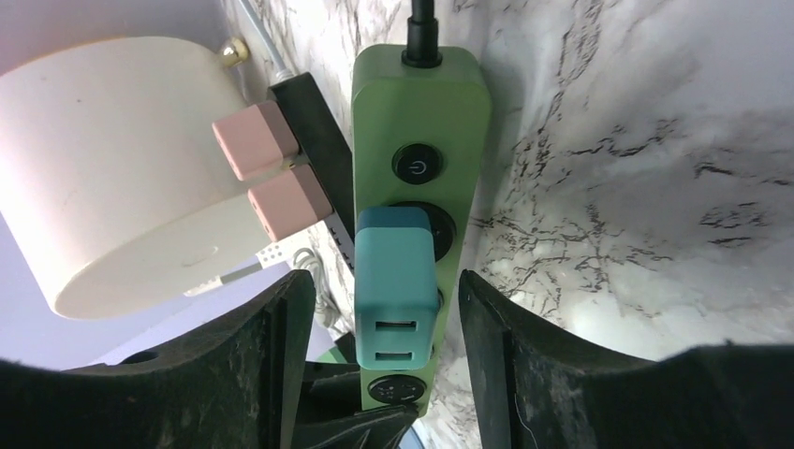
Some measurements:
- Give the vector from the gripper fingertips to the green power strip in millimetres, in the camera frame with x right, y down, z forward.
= [12, -56, -25]
